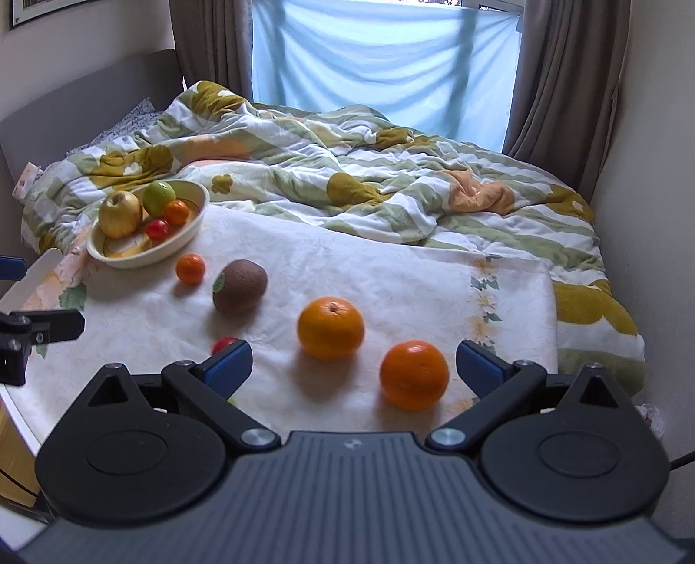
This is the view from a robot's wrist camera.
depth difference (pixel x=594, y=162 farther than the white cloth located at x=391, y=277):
61.6 centimetres
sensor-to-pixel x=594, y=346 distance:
39.0 centimetres
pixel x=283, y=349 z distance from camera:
28.2 centimetres
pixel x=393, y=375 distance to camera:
23.5 centimetres
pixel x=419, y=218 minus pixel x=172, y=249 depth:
35.2 centimetres
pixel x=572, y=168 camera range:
108.7 centimetres
